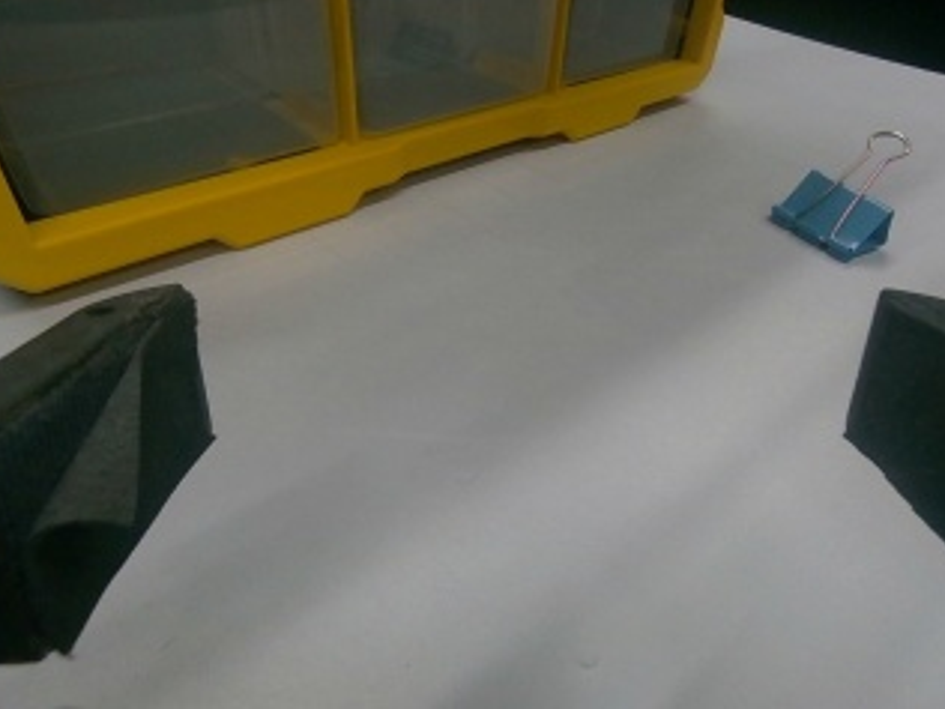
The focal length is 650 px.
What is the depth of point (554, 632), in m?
0.14
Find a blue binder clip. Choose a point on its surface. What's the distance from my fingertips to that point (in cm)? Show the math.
Where the fingertips would meet: at (525, 322), depth ≈ 10.8 cm
Blue binder clip: at (829, 213), depth ≈ 28.0 cm
Ahead = object depth - fingertip depth = 28.0 - 10.8 = 17.2 cm
Right of the fingertips ≈ 14.0 cm
Down from the fingertips ≈ -5.5 cm
Straight-line distance = √(ahead² + right² + down²) = √(17.2² + 14.0² + (-5.5)²) = 22.8 cm
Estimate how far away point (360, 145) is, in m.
0.27
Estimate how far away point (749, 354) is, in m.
0.22
